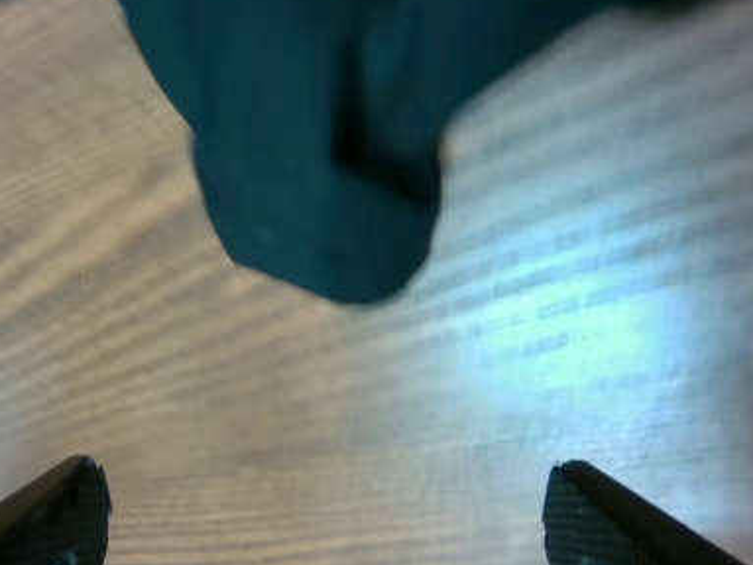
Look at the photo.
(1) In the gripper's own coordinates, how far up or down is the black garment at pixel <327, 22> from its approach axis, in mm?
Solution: 60 millimetres up
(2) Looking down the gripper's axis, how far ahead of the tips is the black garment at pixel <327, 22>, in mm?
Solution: 83 millimetres
